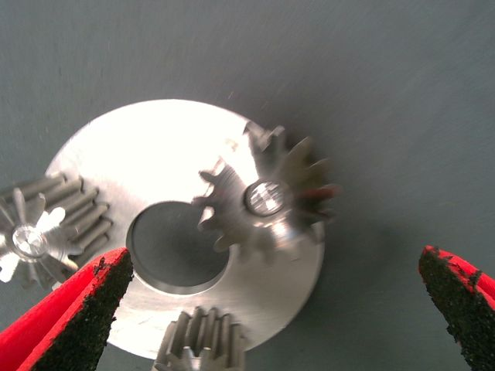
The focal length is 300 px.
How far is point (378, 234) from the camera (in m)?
0.15
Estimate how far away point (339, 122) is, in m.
0.13
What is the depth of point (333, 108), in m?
0.13
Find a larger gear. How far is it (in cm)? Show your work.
Location: (267, 197)
Edges: (215, 248), (309, 155)
Size in the image = sqrt((309 - 215)^2 + (248 - 155)^2) = 132 px
Actual size ≈ 4.7 cm
Depth = focal length * actual size / size in the image = 300 * 4.7 / 132 = 10.7 cm
